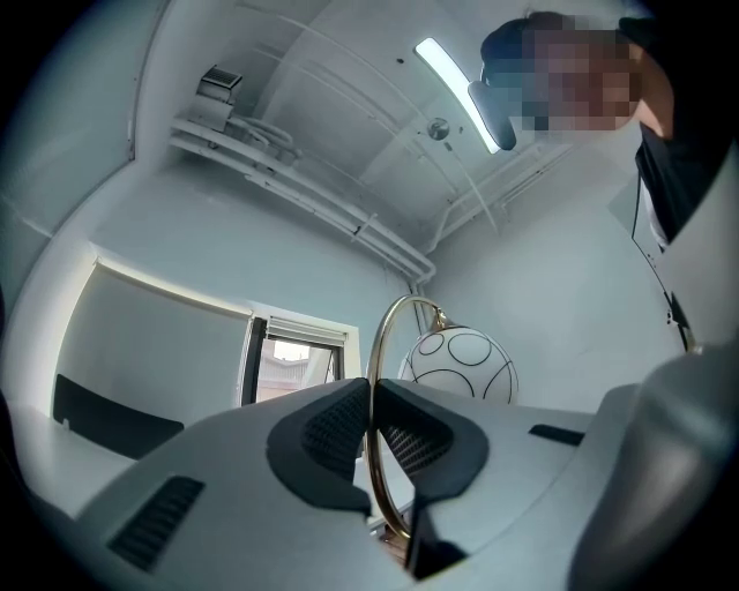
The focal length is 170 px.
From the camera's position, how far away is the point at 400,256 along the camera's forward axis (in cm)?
209.3

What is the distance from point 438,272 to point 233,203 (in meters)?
2.58

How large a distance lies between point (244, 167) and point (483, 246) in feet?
9.11

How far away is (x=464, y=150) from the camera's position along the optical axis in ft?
5.29

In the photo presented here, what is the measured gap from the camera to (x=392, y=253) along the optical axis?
203.0 centimetres

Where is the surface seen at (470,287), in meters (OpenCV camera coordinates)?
(1.333, -0.087, 2.088)

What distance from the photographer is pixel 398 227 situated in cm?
247.9

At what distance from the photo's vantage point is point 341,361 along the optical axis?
1.47 metres

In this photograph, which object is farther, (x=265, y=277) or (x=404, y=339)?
(x=404, y=339)

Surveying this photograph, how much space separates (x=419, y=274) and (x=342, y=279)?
4.051 feet

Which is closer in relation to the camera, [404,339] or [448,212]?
[404,339]

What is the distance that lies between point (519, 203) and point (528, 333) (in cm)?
172.5

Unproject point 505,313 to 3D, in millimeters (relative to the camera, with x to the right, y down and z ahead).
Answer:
(1583, 218, 1715)

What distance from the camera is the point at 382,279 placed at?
81.95 inches

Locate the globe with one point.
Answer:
(458, 363)

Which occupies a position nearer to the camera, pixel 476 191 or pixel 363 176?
pixel 476 191

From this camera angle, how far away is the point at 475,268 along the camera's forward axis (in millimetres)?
2102

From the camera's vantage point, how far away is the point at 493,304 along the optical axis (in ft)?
6.01
